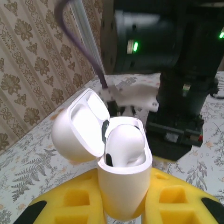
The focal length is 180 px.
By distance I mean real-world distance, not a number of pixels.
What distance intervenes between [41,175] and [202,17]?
0.459 meters

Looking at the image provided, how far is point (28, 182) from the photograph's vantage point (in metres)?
0.445

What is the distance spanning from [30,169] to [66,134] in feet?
1.591

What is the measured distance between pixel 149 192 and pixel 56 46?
797 millimetres

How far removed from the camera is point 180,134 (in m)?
0.197

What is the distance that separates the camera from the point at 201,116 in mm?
221

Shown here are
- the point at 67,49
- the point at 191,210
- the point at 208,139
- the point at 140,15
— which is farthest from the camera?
the point at 67,49

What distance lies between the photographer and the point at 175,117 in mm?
210

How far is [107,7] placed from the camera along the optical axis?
0.151 metres

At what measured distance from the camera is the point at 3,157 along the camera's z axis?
56.1cm

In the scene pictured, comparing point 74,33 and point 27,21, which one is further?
point 74,33

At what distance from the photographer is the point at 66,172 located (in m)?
0.438

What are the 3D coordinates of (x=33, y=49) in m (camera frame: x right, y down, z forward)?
(-0.289, -0.233, 0.683)

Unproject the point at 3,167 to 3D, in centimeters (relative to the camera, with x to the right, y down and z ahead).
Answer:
(-30.6, 15.6, 52.2)

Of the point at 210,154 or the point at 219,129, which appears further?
the point at 219,129

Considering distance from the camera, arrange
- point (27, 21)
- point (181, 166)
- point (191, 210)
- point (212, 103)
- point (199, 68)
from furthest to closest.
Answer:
1. point (27, 21)
2. point (212, 103)
3. point (181, 166)
4. point (199, 68)
5. point (191, 210)

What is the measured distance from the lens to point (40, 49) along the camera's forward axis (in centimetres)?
70.4

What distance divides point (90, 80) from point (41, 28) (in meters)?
0.304

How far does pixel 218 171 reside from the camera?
0.326 m

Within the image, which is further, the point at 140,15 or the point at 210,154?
the point at 210,154

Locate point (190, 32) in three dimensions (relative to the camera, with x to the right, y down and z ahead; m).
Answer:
(0.072, -0.072, 0.161)

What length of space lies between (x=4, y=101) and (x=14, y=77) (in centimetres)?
8.8

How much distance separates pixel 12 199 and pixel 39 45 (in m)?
0.536
